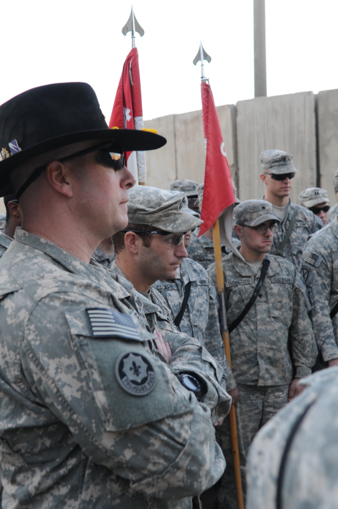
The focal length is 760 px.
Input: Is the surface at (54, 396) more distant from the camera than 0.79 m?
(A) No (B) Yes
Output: B
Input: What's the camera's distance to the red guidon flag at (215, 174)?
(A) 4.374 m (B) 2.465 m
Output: B
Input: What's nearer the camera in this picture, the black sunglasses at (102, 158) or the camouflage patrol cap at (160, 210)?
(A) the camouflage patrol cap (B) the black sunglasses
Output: B
